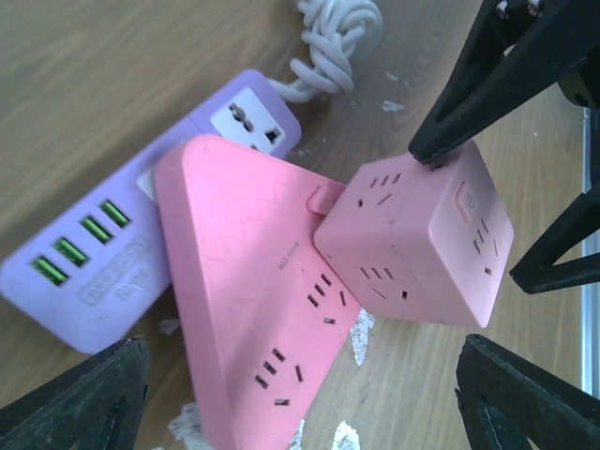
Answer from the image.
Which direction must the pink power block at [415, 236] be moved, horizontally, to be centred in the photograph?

left

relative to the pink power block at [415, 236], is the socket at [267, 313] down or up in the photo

down

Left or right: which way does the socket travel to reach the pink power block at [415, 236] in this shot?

right

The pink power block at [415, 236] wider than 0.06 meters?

yep

